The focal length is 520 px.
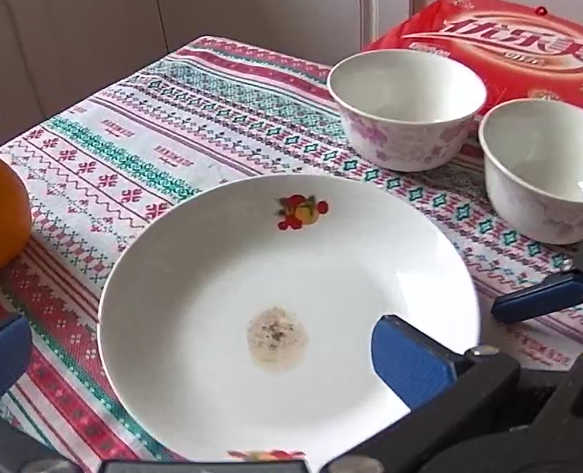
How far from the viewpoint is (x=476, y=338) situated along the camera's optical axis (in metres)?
0.223

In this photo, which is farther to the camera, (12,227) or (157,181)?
(157,181)

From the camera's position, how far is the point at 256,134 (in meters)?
0.397

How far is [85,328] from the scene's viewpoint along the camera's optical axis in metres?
0.269

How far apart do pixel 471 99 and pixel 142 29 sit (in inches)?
39.20

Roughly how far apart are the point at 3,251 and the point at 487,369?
0.285m

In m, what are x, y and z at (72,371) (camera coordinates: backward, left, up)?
(-0.249, 0.111, -0.072)

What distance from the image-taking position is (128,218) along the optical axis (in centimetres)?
33.4

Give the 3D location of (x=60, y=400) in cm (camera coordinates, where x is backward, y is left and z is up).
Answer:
(-23.6, 11.3, -8.5)

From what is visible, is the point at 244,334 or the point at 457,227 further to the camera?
the point at 457,227

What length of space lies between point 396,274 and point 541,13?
52.2cm

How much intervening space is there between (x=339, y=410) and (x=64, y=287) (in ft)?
0.571

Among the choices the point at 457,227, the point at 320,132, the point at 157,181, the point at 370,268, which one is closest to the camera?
the point at 370,268

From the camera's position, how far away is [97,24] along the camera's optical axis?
39.80 inches

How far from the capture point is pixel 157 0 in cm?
112.6

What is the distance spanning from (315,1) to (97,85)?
0.532m

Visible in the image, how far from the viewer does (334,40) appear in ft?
3.073

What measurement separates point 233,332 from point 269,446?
7.0 centimetres

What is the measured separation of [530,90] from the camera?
45.7 centimetres

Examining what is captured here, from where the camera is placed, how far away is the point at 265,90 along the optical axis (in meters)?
0.442

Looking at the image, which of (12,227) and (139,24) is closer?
(12,227)

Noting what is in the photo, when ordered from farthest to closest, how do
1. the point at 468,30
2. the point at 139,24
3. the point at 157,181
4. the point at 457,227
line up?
the point at 139,24, the point at 468,30, the point at 157,181, the point at 457,227

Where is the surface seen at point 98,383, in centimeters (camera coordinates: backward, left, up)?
(-24.4, 9.5, -7.6)
